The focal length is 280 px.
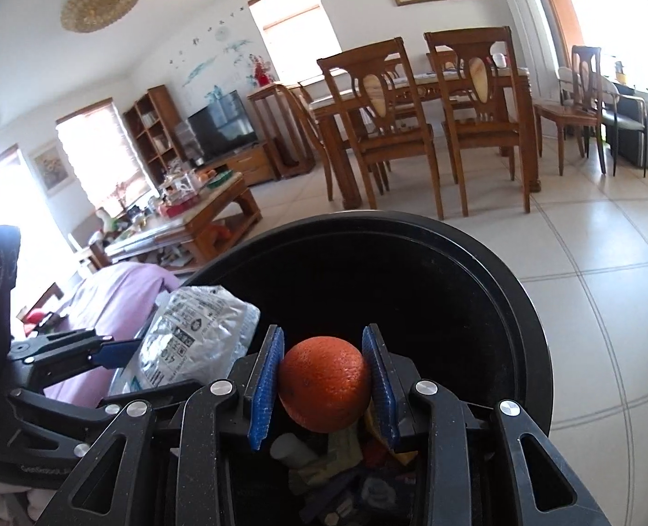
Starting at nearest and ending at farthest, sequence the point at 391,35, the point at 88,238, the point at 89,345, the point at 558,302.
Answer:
1. the point at 89,345
2. the point at 558,302
3. the point at 391,35
4. the point at 88,238

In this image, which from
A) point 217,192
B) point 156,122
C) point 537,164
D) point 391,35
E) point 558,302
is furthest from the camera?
point 156,122

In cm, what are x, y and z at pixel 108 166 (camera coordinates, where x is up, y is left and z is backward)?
(144.7, 318.1, -315.8)

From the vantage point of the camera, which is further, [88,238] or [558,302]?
[88,238]

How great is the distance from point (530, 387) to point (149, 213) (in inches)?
116.84

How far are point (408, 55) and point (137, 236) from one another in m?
3.28

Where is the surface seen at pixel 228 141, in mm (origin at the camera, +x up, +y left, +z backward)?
(1595, 1237, -3336)

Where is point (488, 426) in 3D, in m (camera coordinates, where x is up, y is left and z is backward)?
(-0.047, -0.048, -0.062)

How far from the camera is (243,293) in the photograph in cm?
25.7

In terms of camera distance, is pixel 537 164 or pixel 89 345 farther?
pixel 537 164

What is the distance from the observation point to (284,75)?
2958 mm

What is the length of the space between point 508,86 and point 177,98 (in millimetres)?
4217

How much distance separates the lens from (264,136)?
10.231ft

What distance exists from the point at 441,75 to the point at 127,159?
14.484 feet

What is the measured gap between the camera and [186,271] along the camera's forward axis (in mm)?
1996

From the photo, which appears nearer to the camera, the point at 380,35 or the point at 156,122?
the point at 380,35

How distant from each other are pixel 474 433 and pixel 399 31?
351.5 centimetres

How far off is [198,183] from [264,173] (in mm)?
1354

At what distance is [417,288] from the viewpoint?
0.680ft

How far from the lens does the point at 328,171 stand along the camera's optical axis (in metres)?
2.13

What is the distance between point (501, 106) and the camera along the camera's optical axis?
116.3cm

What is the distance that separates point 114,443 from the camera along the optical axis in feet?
0.16

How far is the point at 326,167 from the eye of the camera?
2101 mm
